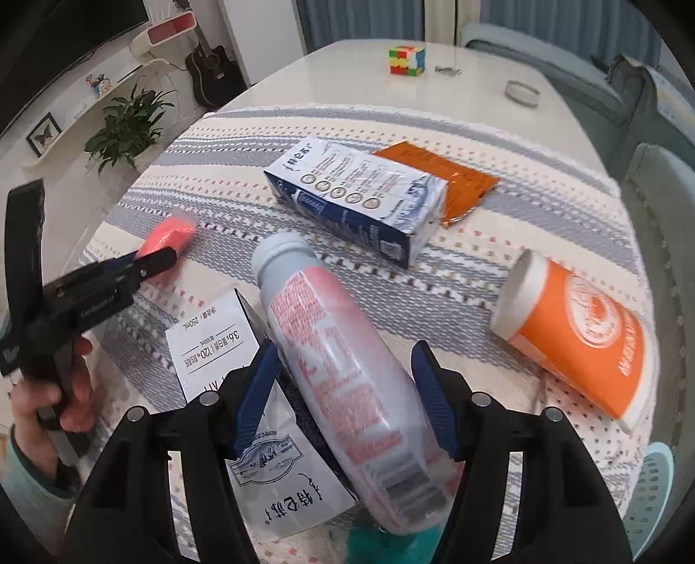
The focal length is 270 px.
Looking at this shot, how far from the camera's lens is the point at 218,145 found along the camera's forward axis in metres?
0.31

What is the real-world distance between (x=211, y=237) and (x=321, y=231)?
0.335ft

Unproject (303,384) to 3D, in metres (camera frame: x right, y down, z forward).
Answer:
(-0.018, 0.042, 0.104)

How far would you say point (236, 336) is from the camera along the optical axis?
0.13 meters

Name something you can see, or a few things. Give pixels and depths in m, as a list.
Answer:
- grey bottle [343,382]: 0.095 m

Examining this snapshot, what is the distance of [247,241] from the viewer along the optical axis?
0.21 meters

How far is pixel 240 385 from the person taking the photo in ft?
0.26

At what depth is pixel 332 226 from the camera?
0.18 meters

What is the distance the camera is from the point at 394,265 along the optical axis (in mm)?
176

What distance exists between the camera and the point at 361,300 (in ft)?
0.55

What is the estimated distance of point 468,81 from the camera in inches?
13.99

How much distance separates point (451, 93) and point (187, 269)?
0.44 metres

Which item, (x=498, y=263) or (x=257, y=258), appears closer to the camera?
(x=257, y=258)

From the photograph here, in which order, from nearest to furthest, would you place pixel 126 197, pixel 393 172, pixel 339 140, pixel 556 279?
pixel 556 279 → pixel 393 172 → pixel 339 140 → pixel 126 197

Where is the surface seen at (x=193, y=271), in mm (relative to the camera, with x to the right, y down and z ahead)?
(-129, -9, 198)

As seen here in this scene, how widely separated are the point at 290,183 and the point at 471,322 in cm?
15.4

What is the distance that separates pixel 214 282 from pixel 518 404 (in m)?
0.23
